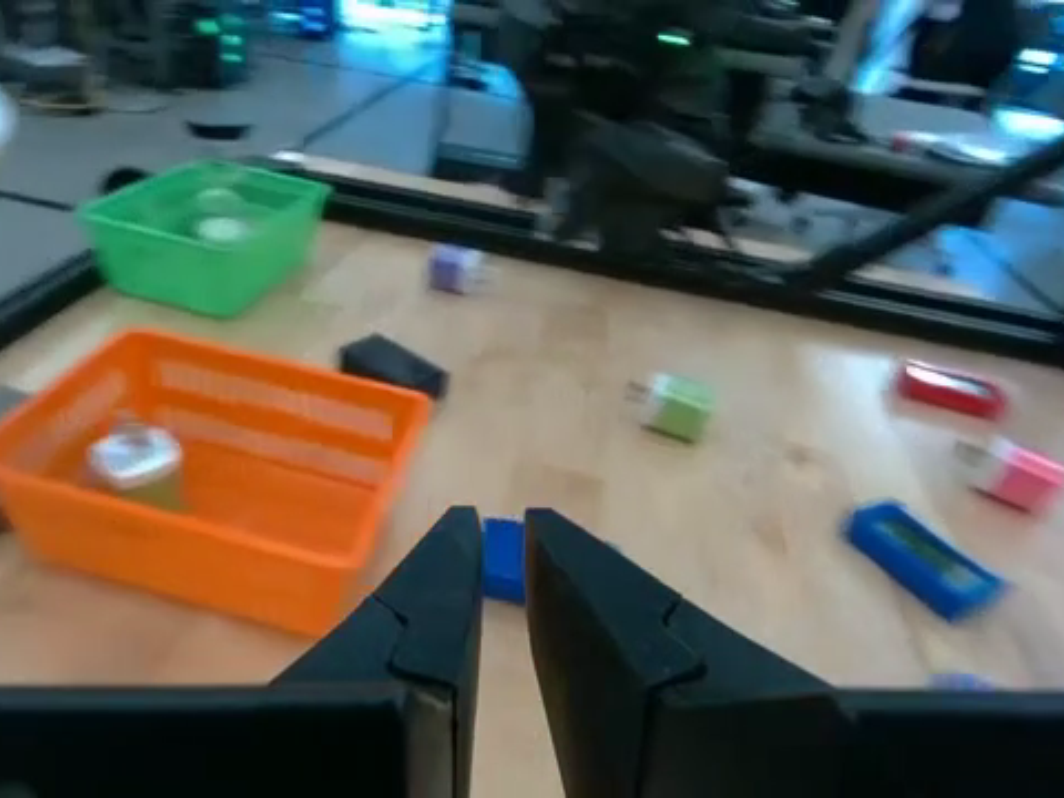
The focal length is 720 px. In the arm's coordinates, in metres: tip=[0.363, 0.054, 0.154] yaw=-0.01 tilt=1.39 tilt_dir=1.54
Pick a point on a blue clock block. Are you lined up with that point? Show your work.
Blue clock block: pixel (947, 579)
Where the gripper would land if lowered vertically: below the picture
Gap right in the picture ≈ 0.241 m
Gap up in the picture ≈ 0.158 m
Picture right, in the arm's axes = (cos(yaw), sin(yaw)) = (cos(-0.01), sin(-0.01)) = (1.000, -0.010)
Picture up, in the arm's axes = (-sin(yaw), cos(yaw)) = (0.010, 1.000)
Move = gap right * picture right + gap up * picture up = 0.241 * (1.000, -0.010) + 0.158 * (0.010, 1.000) = (0.243, 0.156) m
New position = tip + move = (0.363, 0.054) + (0.243, 0.156) = (0.606, 0.210) m
Distance to move = sqrt(0.243^2 + 0.156^2) = 0.289 m
Lined up (within 0.02 m)? 0.289 >= 0.02, so no
